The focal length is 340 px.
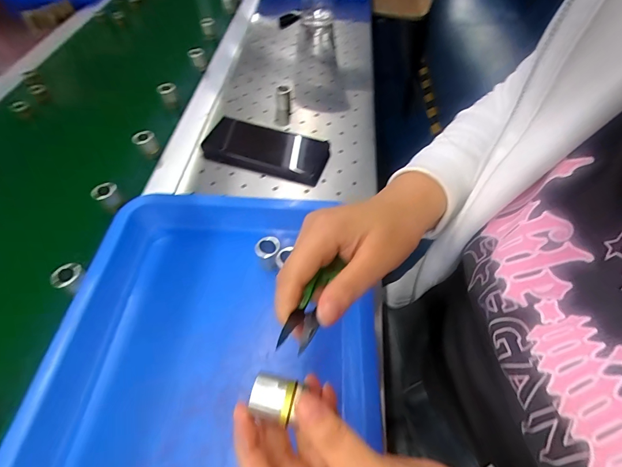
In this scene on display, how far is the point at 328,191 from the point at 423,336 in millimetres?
208

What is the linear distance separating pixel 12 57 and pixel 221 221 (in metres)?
0.942

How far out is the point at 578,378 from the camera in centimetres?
16.0

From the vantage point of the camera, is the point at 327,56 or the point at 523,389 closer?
the point at 523,389

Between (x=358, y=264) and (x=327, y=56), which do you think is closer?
(x=358, y=264)

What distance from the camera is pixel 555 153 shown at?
0.192 m

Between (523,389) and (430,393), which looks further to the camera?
(430,393)

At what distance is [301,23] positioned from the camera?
0.700 m

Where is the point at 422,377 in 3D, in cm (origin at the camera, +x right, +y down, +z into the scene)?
(12.1, 15.6, 36.7)

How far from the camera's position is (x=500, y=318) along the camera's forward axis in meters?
0.204

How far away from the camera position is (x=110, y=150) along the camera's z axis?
64.1cm

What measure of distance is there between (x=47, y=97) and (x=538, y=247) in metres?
0.699

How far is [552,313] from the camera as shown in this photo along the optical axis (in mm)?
191

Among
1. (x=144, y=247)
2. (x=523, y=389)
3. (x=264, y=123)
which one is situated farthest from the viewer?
(x=264, y=123)

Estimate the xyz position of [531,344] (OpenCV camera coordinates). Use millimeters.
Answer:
(123, 62, 188)

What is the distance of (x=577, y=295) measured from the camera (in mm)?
185

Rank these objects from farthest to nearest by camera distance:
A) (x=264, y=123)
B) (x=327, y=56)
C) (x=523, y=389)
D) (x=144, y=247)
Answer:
(x=327, y=56) > (x=264, y=123) > (x=144, y=247) > (x=523, y=389)

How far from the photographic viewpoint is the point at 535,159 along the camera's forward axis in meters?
0.203

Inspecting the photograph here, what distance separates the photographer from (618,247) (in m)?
0.173

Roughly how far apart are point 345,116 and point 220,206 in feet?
0.833

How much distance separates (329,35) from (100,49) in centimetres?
52.1

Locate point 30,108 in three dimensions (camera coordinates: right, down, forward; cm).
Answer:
(-42.9, -19.1, 51.3)

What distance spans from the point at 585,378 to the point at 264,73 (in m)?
0.579
